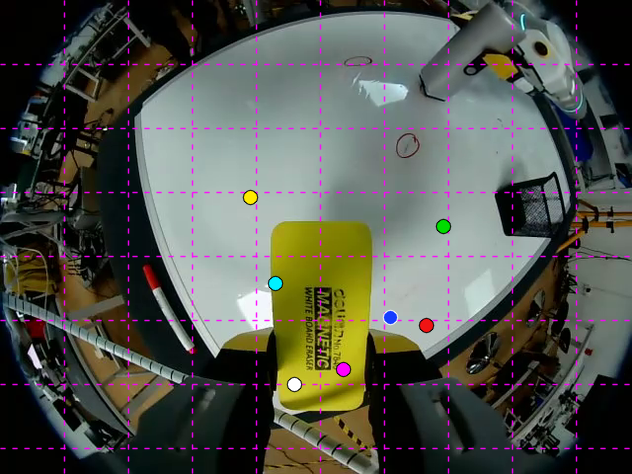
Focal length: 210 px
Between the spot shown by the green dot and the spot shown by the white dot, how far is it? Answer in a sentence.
The segment joining the spot shown by the white dot and the spot shown by the green dot has a length of 0.238 m.

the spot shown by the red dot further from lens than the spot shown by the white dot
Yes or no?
Yes.

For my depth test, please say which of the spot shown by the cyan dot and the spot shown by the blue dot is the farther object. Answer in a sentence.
Ranking the spot shown by the cyan dot and the spot shown by the blue dot by depth, the farther comes out as the spot shown by the blue dot.

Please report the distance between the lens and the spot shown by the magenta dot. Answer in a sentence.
Along the camera's viewing axis, the spot shown by the magenta dot is 0.087 m out.

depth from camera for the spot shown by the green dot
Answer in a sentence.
The camera sees the spot shown by the green dot at a depth of 0.229 m.

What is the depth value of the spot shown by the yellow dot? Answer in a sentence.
Measured from the camera, the spot shown by the yellow dot is 0.223 m away.

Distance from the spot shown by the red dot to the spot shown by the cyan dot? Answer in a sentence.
From the spot shown by the cyan dot to the spot shown by the red dot it is 0.234 m.

